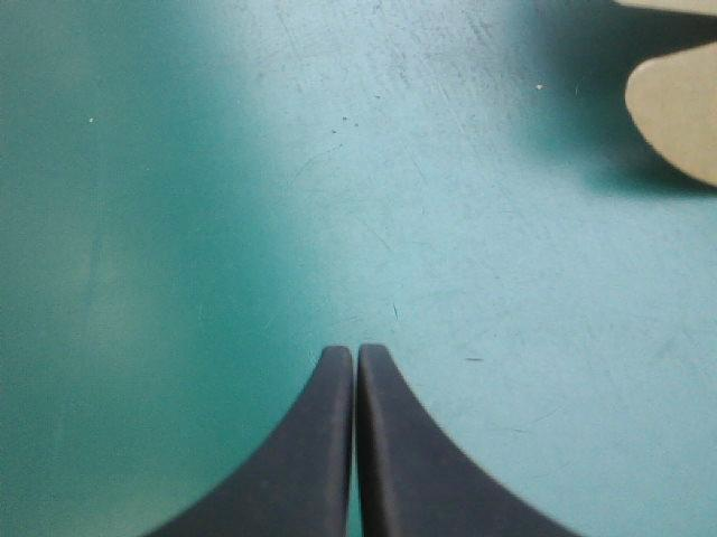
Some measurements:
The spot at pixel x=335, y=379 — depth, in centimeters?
~9.9 centimeters
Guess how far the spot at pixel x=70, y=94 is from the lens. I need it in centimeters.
~42.3 centimeters
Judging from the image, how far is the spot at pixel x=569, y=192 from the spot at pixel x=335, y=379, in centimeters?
~28.9 centimeters
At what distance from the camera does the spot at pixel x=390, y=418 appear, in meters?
~0.086 meters
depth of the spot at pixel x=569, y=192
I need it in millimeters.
~347 millimeters
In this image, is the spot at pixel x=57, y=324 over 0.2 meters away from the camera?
yep
